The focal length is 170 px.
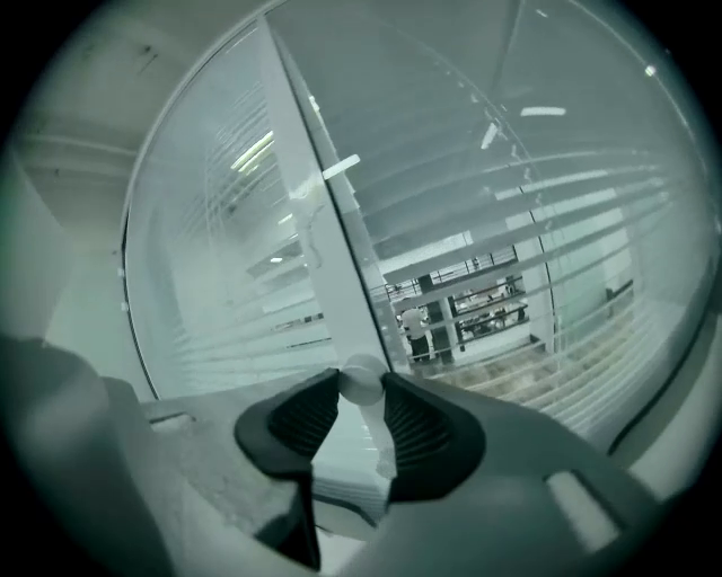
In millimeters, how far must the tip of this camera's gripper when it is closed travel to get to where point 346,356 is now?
7

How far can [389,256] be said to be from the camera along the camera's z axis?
0.382ft

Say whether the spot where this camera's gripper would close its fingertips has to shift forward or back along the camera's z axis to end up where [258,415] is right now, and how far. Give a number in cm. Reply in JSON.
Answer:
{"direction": "back", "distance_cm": 5.7}

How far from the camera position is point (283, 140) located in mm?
111

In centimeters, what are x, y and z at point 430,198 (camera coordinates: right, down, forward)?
(4.8, -6.1, 10.5)

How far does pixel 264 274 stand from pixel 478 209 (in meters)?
0.20

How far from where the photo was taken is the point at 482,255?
0.10 m

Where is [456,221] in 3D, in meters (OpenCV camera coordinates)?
(0.065, -0.045, 0.103)

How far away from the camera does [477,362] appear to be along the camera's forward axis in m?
0.10

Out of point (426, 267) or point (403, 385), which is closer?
point (403, 385)

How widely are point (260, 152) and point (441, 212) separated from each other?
0.21 meters

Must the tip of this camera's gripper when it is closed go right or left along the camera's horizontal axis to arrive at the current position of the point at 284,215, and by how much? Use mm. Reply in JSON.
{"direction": "left", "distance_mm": 66}

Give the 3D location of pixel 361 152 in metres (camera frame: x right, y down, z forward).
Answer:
(0.000, -0.107, 0.114)

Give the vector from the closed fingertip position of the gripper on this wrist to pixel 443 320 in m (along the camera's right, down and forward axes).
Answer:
(0.065, -0.029, 0.005)

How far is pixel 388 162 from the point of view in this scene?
0.359ft

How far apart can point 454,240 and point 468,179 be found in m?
0.05

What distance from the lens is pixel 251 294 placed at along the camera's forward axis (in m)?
0.17

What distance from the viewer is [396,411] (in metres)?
0.09

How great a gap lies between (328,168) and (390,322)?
12.5 cm

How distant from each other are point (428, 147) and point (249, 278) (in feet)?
0.69

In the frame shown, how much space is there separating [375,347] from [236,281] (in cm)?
17.8

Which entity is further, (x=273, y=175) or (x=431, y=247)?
(x=273, y=175)

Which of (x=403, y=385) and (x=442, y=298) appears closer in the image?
(x=403, y=385)

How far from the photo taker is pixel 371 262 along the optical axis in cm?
11.7

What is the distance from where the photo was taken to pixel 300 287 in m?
0.15
